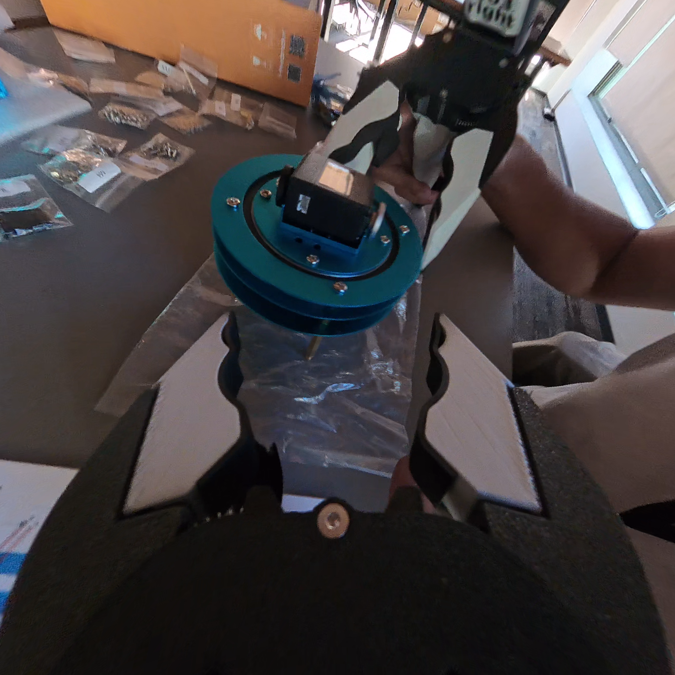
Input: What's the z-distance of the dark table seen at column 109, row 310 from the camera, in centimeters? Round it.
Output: Around 17 cm.
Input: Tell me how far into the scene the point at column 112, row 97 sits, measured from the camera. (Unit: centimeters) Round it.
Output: Around 28 cm.
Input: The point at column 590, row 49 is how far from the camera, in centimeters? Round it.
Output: Around 380 cm.
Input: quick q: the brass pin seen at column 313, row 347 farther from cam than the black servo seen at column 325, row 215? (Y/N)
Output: Y.
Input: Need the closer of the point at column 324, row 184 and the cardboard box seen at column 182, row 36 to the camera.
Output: The point at column 324, row 184.
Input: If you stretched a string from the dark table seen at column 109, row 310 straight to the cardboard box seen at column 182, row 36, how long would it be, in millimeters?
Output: Around 353 mm.
